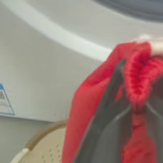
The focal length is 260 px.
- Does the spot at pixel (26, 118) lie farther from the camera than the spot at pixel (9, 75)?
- yep
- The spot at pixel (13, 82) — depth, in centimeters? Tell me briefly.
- The z-distance from the camera to the spot at pixel (13, 82) is 48.8 cm.
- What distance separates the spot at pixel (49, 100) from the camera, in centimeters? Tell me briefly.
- The distance from the camera to the spot at pixel (49, 100) is 51.1 cm.
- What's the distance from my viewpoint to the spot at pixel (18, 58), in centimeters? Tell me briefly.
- From the lens, the spot at pixel (18, 58) is about 43.0 cm away.
